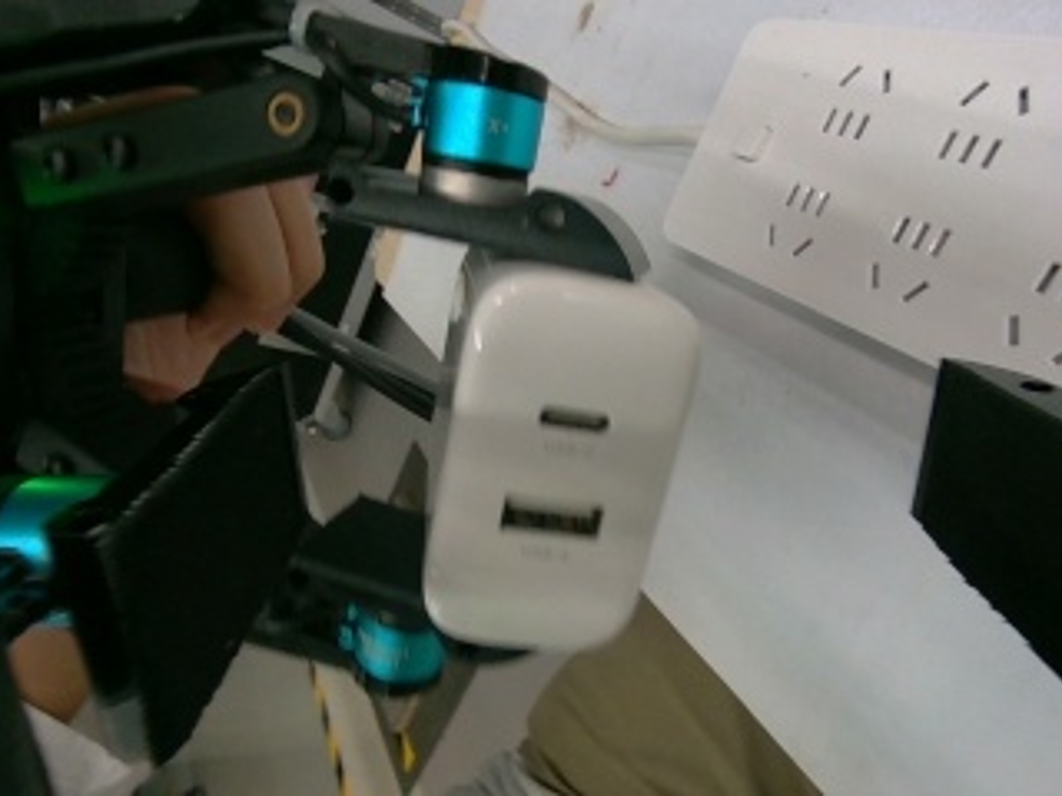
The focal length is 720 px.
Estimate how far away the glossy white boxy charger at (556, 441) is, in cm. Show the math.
True span ~ 4.8 cm
Endpoints: (520, 644), (587, 275)
Apparent span = sqrt((587 - 520)**2 + (644 - 275)**2) = 375 px
Distance = focal length * true span / apparent span = 720 * 4.8 / 375 = 9.2 cm
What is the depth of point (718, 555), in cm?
27.1
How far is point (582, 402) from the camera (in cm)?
8.8
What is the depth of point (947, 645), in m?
0.203
